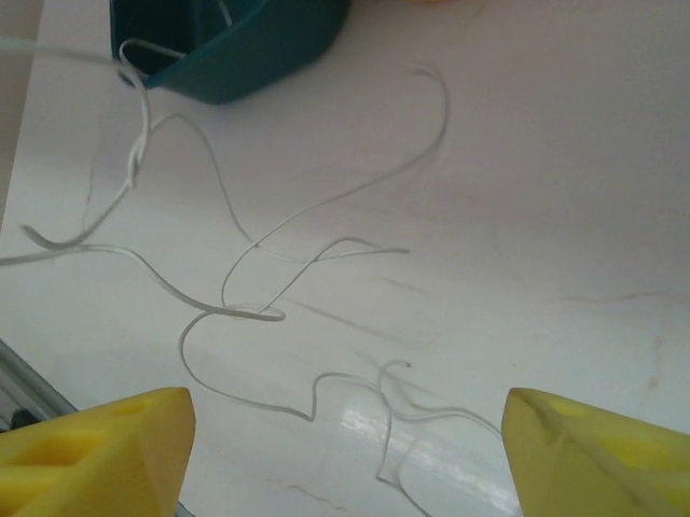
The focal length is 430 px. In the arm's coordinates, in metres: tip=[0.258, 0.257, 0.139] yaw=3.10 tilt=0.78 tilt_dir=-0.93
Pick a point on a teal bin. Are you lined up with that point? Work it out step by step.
Teal bin: pixel (249, 54)
Where the gripper would land if lowered vertically: (488, 356)
Offset right in the picture: about -0.115 m
Offset up in the picture: about 0.165 m
Picture right, in the arm's axes = (cos(yaw), sin(yaw)) = (cos(3.10), sin(3.10)) = (-0.999, 0.042)
Picture up, in the arm's axes = (-sin(yaw), cos(yaw)) = (-0.042, -0.999)
Move = offset right * picture right + offset up * picture up = -0.115 * (-0.999, 0.042) + 0.165 * (-0.042, -0.999) = (0.108, -0.170) m
New position = tip + move = (0.258, 0.257) + (0.108, -0.170) = (0.366, 0.087) m
Distance to move = sqrt(0.108^2 + (-0.170)^2) = 0.201 m
Lined up (within 0.02 m)? 0.201 >= 0.02, so no
